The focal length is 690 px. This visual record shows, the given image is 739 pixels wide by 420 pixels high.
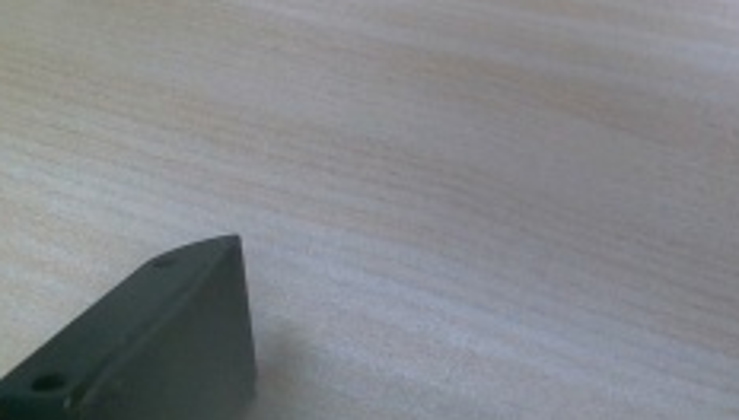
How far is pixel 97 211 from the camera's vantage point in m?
0.12

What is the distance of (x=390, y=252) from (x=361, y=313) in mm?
11

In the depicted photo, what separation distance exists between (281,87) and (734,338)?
0.289ft

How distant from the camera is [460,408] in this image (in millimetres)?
97

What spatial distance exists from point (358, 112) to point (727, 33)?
7.2 centimetres

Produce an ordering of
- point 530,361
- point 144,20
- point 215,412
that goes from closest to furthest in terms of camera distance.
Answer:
point 215,412, point 530,361, point 144,20

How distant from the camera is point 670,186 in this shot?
0.11 meters

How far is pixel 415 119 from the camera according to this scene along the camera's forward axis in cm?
12.3

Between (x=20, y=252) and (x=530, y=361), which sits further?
(x=20, y=252)

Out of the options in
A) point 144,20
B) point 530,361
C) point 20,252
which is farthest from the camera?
point 144,20

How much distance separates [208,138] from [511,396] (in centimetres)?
6.8

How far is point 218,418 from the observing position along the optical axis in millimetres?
77

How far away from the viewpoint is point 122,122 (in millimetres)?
131

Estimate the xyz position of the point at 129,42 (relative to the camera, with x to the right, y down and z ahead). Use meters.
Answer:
(-0.044, -0.031, 0.140)

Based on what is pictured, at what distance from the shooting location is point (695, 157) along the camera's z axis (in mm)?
112

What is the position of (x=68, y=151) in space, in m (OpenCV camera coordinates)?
(-0.051, -0.010, 0.129)

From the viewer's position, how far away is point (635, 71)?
122mm

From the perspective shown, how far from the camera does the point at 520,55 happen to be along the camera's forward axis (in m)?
0.13

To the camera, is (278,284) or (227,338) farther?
(278,284)

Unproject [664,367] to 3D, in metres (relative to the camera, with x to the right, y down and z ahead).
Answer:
(0.043, 0.023, 0.096)

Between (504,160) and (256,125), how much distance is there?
1.74 inches

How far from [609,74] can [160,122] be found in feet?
0.27
